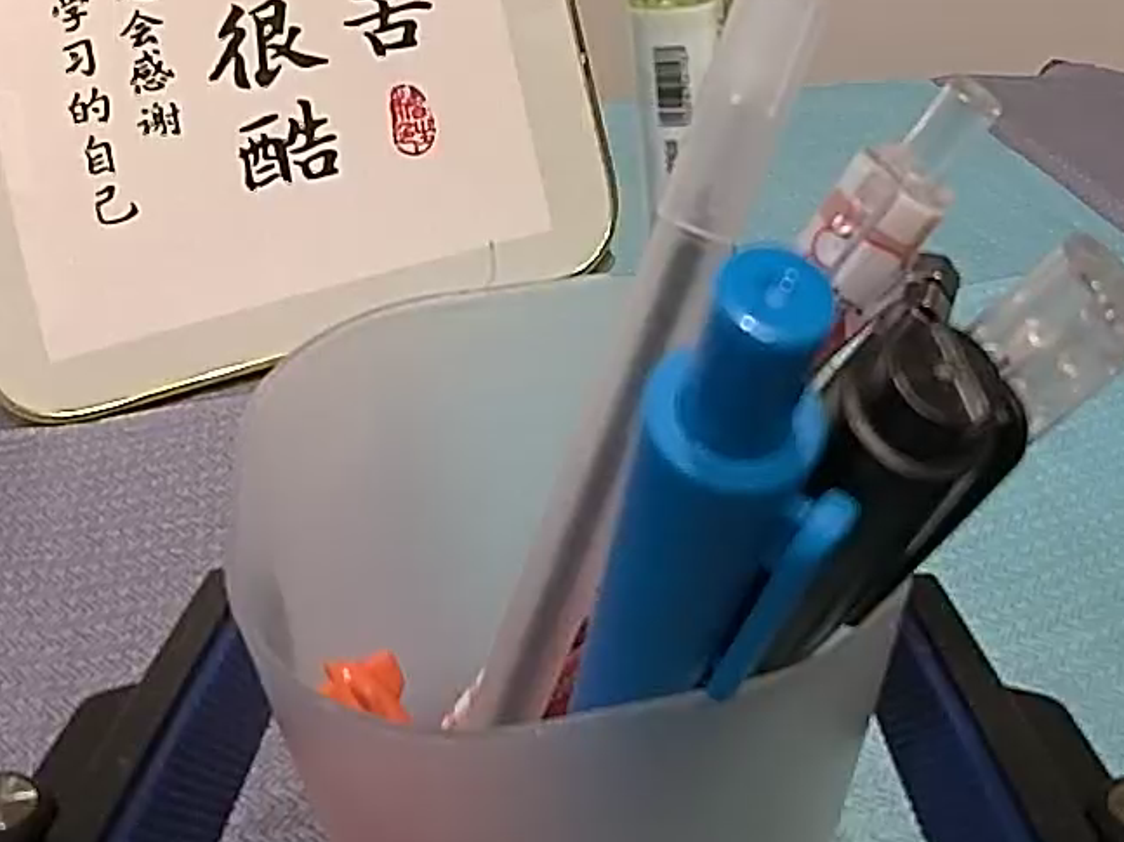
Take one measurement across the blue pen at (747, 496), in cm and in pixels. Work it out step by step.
Actual size ≈ 1.4 cm
Edges: (629, 468), (854, 522)
Apparent size = √((854 - 629)² + (522 - 468)²) = 231 px
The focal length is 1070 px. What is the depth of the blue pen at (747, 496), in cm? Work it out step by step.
Distance from the camera = focal length · actual size / apparent size = 1070 · 1.4 / 231 = 6.5 cm
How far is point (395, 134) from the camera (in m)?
0.294
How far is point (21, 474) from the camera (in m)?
0.246
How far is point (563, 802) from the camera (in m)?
0.084
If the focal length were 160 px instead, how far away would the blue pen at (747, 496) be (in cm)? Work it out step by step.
Distance from the camera = focal length · actual size / apparent size = 160 · 1.4 / 231 = 1.0 cm
